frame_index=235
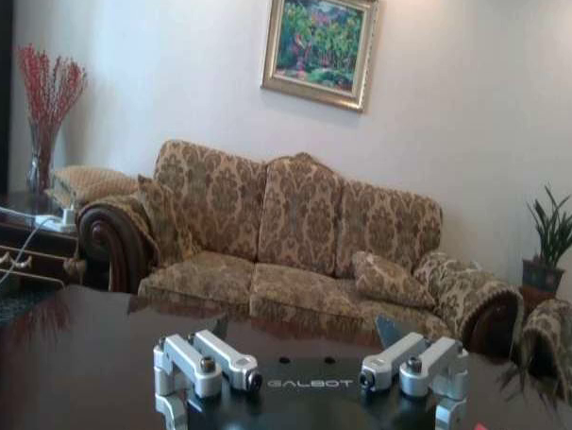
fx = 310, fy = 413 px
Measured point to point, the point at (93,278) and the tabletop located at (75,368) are 0.99 meters apart.
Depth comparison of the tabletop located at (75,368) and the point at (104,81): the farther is the point at (104,81).
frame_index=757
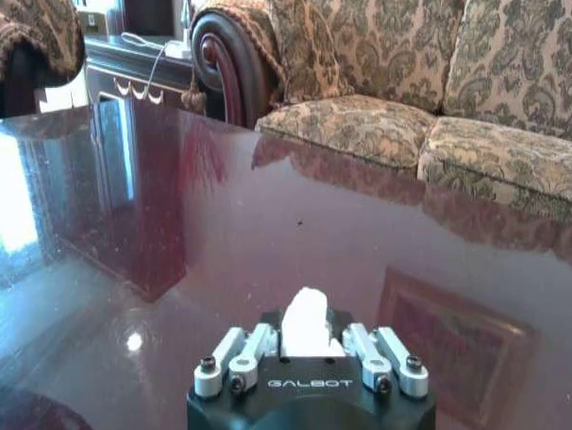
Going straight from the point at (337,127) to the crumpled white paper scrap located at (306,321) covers 0.84 meters.
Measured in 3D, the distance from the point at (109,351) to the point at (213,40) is 1.04 meters.
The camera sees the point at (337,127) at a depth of 0.95 meters.
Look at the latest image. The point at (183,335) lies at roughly 0.22 meters from the camera.
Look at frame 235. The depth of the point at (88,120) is 2.33 meters.
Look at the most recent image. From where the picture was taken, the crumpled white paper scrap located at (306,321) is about 0.17 meters away.
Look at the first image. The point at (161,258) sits 1.61 meters from the camera.
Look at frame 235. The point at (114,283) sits 1.50 meters from the camera.
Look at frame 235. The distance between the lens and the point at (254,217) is 2.13 meters.
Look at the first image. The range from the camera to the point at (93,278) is 1.55 meters.
